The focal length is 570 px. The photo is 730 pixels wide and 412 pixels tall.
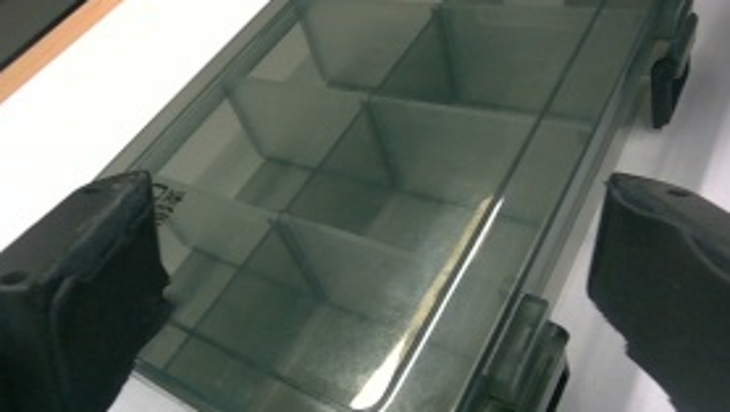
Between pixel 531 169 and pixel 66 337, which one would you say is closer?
pixel 66 337

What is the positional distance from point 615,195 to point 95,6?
0.473 metres

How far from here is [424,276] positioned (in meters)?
0.130

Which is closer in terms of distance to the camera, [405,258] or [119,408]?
[405,258]

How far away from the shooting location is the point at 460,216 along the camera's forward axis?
184mm

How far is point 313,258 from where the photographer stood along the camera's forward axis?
15.4 cm

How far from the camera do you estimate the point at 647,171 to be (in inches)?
7.09

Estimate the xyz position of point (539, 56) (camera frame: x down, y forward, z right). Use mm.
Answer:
(-48, 187, 56)

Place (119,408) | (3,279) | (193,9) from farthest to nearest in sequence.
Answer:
(193,9)
(119,408)
(3,279)

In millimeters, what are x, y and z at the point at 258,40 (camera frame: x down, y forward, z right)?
(-62, 213, -40)

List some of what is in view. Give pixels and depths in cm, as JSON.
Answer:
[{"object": "box", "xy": [397, 177], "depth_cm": 19.1}]

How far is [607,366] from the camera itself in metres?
0.143

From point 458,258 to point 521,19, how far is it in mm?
98

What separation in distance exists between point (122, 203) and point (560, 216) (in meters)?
0.089

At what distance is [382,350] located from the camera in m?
0.160

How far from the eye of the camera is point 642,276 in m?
0.090

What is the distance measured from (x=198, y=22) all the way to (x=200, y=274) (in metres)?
0.243

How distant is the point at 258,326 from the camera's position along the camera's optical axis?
15.1 centimetres
